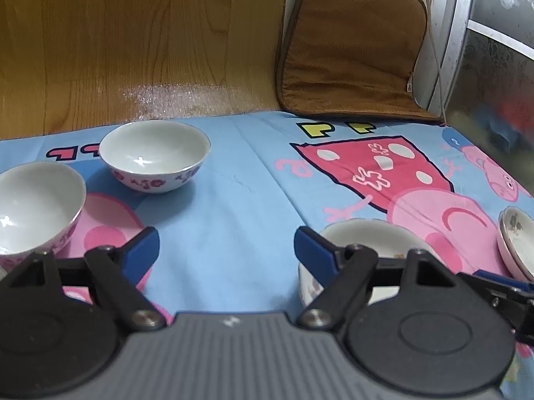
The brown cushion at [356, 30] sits seventeen inches from the camera.
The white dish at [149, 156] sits ten inches from the camera.
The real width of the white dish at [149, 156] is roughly three inches.
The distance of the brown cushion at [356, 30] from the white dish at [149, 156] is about seventeen inches.
